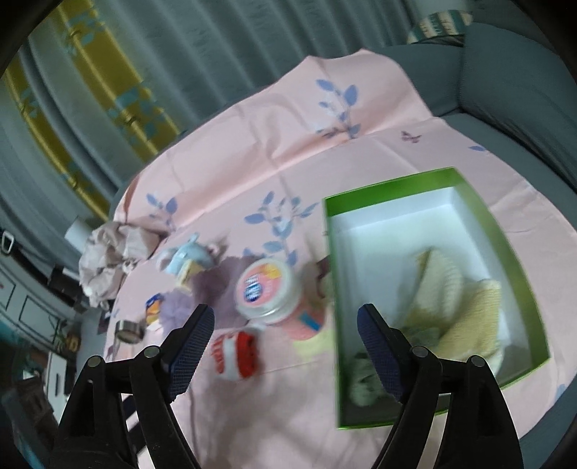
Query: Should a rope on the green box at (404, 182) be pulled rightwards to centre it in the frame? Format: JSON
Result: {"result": "no"}
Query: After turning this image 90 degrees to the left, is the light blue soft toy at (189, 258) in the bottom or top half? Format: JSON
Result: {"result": "bottom"}
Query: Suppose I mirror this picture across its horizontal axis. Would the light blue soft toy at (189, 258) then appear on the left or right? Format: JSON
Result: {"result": "left"}
